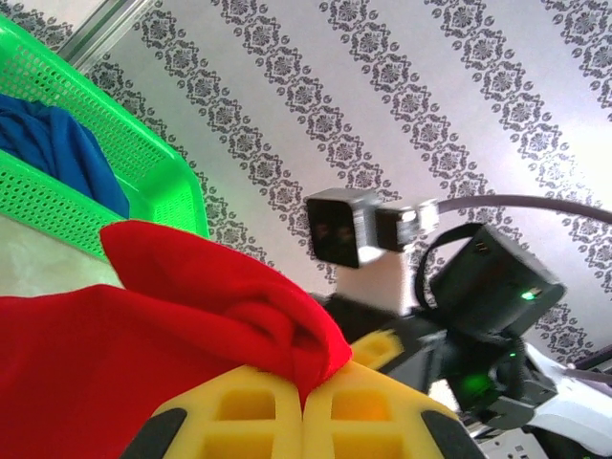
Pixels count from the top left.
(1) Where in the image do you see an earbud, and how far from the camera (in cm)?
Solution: I don't see any earbud in this image.
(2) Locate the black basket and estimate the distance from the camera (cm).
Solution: This photo doesn't show any black basket.
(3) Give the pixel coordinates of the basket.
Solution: (67, 201)
